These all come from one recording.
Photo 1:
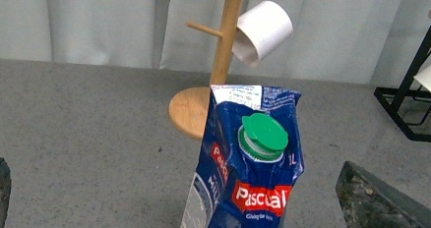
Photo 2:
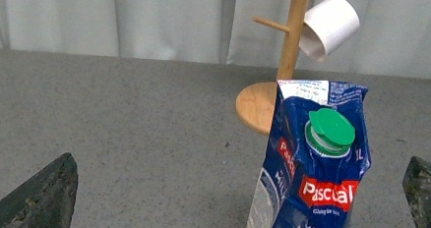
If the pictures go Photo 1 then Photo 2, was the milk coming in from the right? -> no
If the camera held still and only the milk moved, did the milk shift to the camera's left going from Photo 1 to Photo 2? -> no
